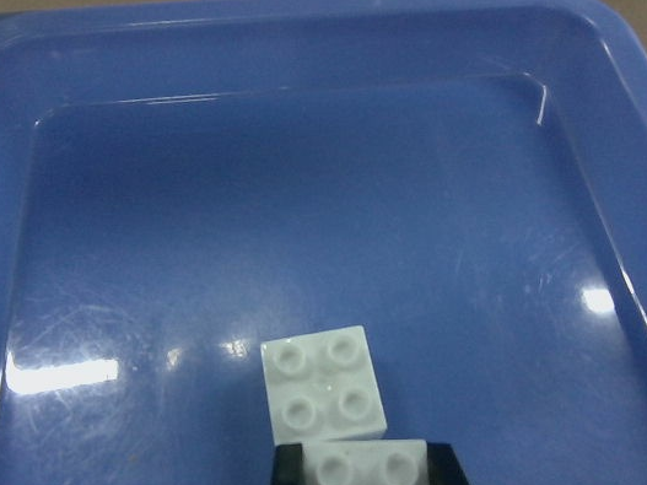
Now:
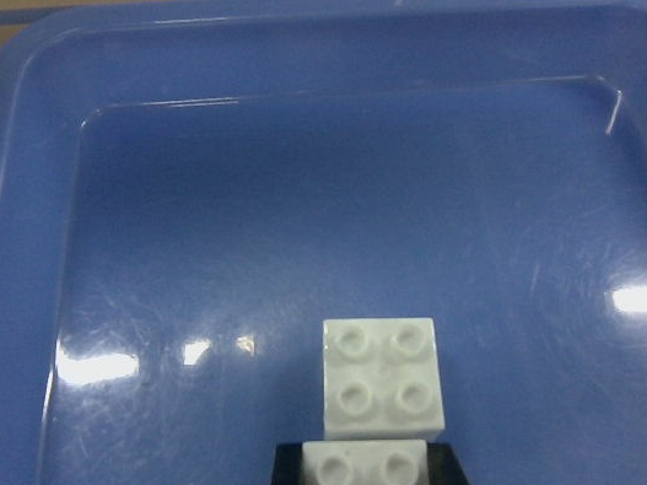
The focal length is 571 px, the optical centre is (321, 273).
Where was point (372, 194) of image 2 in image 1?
[313, 186]
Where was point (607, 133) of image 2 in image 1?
[534, 125]
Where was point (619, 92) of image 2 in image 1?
[544, 87]
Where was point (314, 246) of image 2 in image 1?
[258, 235]
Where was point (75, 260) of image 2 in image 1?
[28, 253]
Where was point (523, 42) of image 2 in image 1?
[454, 41]
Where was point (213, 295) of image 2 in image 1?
[160, 283]
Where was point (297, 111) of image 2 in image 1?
[243, 108]
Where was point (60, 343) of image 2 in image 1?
[12, 329]
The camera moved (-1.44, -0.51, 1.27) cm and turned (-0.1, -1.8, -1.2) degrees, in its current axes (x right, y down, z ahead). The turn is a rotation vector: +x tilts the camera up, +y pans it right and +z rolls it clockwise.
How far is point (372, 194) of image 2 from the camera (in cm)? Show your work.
In image 1: (313, 186)
Lens distortion: small
Corrected for the turn = (313, 186) rotated by (0.1, 1.8, 1.2) degrees = (333, 185)
Disparity in x = 333 - 372 = -39 px
Pixels from centre = 333 - 321 = 12 px
Depth = (focal length * move right - pixels from centre * move ahead) / disparity = (571 * (-1.44) - 12 * 1.27) / (-39) = (-822.24 - 15.24) / (-39) = -837.48 / (-39) = 21.5 cm
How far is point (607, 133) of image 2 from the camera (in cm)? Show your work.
In image 1: (534, 125)
Lens distortion: small
Corrected for the turn = (534, 125) rotated by (0.1, 1.8, 1.2) degrees = (558, 127)
Disparity in x = 558 - 607 = -49 px
Pixels from centre = 558 - 321 = 237 px
Depth = (focal length * move right - pixels from centre * move ahead) / disparity = (571 * (-1.44) - 237 * 1.27) / (-49) = (-822.24 - 300.99) / (-49) = -1123.23 / (-49) = 22.9 cm
